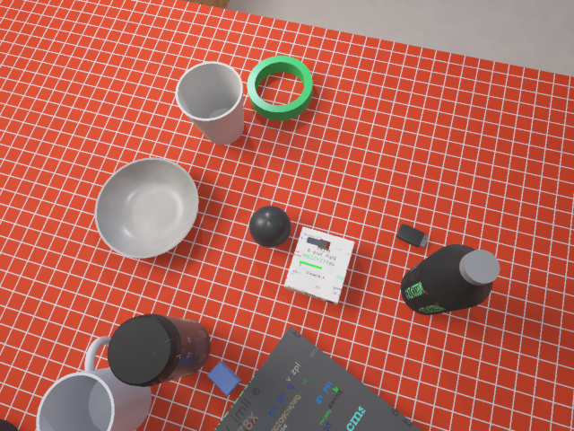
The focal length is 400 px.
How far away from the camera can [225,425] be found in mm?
480

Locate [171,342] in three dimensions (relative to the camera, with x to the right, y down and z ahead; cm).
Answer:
(-11.1, 12.2, 38.6)

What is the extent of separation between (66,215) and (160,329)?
305 mm

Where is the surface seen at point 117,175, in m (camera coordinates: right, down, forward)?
(-0.242, -0.057, 0.571)

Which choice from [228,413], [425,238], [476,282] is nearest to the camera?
[476,282]

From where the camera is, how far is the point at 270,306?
0.53m

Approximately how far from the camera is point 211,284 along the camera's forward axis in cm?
54.7

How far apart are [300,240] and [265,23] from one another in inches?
15.03

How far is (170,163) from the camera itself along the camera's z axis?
0.57 metres

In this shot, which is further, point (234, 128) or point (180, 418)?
point (234, 128)

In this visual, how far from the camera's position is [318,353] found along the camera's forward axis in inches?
19.58

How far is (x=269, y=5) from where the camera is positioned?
1838mm

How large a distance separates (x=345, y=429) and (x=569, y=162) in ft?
1.55

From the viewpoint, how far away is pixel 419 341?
510 millimetres

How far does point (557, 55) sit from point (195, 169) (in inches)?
69.50

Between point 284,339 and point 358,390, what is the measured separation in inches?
4.16

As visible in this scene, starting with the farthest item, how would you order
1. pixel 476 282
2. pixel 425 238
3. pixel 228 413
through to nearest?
pixel 425 238
pixel 228 413
pixel 476 282

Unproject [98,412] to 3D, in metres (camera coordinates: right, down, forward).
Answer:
(-0.237, 0.247, 0.504)

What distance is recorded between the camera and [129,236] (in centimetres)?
56.5

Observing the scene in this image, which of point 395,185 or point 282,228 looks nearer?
point 282,228

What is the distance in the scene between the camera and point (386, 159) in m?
0.58

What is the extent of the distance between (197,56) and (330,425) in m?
0.57
